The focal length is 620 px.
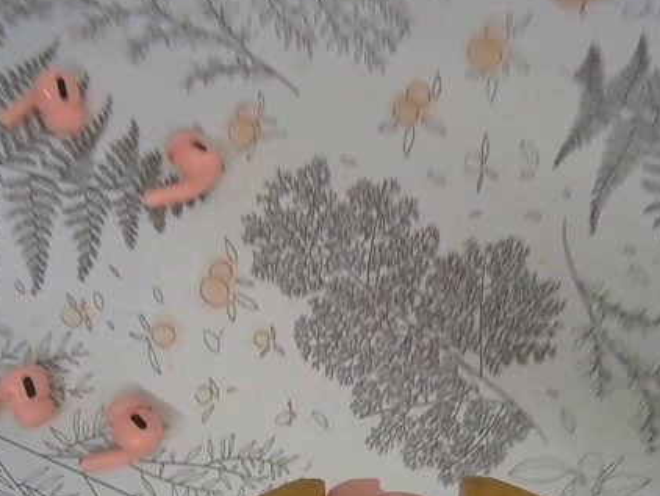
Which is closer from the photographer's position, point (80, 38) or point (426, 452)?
point (426, 452)

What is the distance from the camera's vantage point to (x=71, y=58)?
0.247 m

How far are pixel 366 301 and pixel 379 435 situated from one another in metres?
0.048

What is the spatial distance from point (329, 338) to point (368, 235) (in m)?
0.040

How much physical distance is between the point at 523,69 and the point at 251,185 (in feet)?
0.363

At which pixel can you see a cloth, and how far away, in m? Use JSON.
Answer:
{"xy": [13, 391], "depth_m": 0.216}

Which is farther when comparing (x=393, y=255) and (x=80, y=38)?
(x=80, y=38)

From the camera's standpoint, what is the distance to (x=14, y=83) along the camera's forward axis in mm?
247

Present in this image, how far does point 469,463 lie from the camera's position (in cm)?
21.1

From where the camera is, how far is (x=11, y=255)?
23.8 centimetres

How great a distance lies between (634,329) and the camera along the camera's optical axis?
0.212 m

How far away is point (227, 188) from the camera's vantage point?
0.767ft

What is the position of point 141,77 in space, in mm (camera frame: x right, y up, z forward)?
(-70, 64, 243)

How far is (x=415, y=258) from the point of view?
0.733 feet

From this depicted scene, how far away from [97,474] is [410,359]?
119 millimetres

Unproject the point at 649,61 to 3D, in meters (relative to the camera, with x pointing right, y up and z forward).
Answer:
(0.121, 0.070, 0.225)

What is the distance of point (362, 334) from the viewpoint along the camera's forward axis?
0.221m
